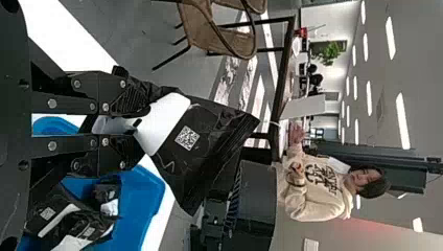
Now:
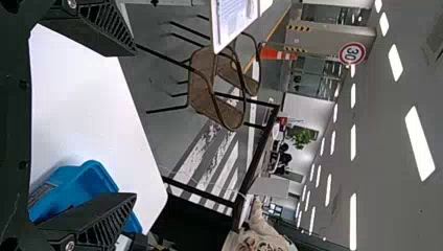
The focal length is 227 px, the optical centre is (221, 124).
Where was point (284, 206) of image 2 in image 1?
[325, 127]
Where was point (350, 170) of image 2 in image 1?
[392, 69]
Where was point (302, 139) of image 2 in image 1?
[330, 54]
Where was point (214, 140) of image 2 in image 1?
[235, 80]
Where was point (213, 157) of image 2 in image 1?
[239, 97]
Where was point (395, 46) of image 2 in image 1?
out of view
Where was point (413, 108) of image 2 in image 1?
out of view
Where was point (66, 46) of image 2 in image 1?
out of view
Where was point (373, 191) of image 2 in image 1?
[423, 85]
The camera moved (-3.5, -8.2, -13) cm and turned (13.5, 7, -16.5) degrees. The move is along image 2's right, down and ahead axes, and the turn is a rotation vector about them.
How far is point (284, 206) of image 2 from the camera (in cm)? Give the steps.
Same point in image 1: (325, 127)
Lens distortion: small
With the camera's turn undone = (325, 127) rotated by (-13.5, -7, 16.5) degrees = (284, 206)
Disparity in x = 284 - 284 = 0 px, too small to triangulate
Estimated depth ~ 955.3 cm
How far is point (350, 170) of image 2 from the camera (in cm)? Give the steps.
Same point in image 1: (392, 69)
Lens distortion: small
With the camera's turn undone = (392, 69) rotated by (-13.5, -7, 16.5) degrees = (352, 167)
Disparity in y = 167 - 170 = -3 px, too small to triangulate
Estimated depth ~ 594.5 cm
